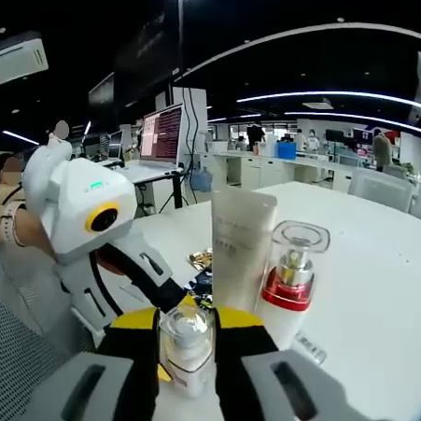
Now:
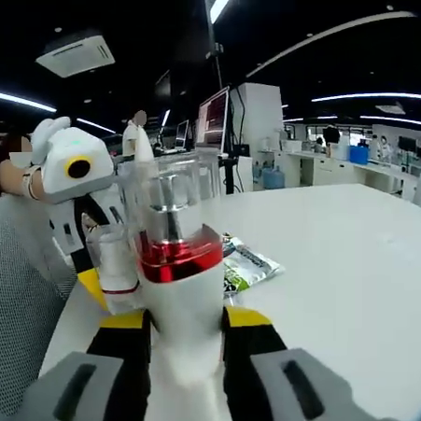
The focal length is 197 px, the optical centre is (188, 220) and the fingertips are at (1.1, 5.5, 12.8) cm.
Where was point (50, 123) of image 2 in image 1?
[49, 153]
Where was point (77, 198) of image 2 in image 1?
[94, 250]
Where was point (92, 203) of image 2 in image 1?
[115, 252]
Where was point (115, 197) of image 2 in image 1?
[140, 240]
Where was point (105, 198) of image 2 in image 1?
[128, 243]
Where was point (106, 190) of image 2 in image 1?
[128, 234]
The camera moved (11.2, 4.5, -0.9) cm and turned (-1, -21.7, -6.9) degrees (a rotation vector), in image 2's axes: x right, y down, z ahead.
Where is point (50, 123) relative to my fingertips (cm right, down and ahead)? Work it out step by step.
Match in image 1: (49, 153)
Lens distortion: too large to triangulate
Depth by eye ≈ 15.9 cm
Right of the camera ≈ -15.3 cm
Down from the camera ≈ -10.8 cm
From the fingertips = (right, down, depth) − fingertips = (-15.3, -10.8, 15.9) − (1.1, 5.5, 12.8) = (-16.4, -16.3, 3.1) cm
If I closed now, would that point be between the fingertips? no
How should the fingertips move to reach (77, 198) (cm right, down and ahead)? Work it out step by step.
Match in image 1: (94, 250)
Lens distortion: too large to triangulate
Depth by eye ≈ 19.0 cm
Right of the camera ≈ -12.2 cm
Down from the camera ≈ -2.5 cm
From the fingertips = (right, down, depth) − fingertips = (-12.2, -2.5, 19.0) − (1.1, 5.5, 12.8) = (-13.3, -8.0, 6.2) cm
If I closed now, would that point be between the fingertips? no
